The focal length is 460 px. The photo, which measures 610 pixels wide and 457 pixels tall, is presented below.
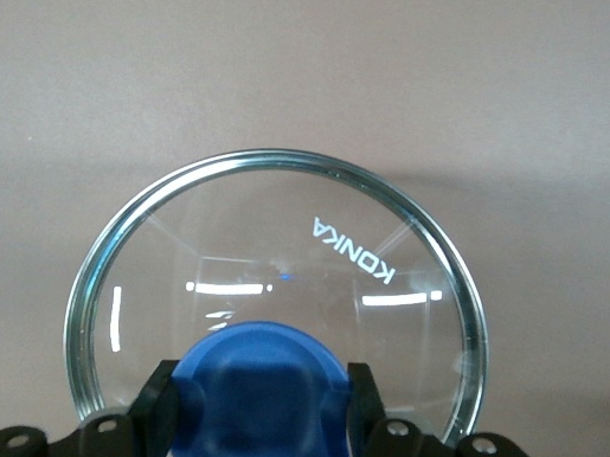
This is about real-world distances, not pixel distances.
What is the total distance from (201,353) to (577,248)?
1.072 feet

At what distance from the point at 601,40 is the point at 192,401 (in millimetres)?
372

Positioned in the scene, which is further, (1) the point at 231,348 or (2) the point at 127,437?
(1) the point at 231,348

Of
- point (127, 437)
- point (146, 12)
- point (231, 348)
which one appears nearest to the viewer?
point (127, 437)

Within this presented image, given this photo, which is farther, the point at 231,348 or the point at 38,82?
the point at 38,82

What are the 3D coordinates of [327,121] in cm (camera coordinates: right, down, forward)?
(1.7, -7.9, 34.1)

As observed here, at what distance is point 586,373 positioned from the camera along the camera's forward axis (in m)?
0.376

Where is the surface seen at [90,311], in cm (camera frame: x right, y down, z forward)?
(-9.1, 3.5, 19.1)

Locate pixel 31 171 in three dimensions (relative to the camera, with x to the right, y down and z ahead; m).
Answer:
(-0.206, -0.043, 0.338)

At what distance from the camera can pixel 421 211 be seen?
18.6 centimetres

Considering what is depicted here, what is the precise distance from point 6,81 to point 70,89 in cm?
4.7

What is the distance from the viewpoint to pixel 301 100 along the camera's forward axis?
1.109 feet

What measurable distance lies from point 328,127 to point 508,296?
194 millimetres

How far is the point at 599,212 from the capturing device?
1.171ft

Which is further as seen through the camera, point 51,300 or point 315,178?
point 51,300

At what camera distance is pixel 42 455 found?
0.104m

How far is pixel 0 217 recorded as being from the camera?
0.343 metres

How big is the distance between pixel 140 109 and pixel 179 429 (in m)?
0.257

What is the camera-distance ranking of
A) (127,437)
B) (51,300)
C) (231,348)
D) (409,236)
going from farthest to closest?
(409,236) → (51,300) → (231,348) → (127,437)

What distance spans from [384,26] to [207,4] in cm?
12.8

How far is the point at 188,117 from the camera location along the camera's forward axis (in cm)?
33.7

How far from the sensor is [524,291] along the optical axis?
365 mm

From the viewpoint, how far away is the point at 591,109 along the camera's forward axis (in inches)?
13.60
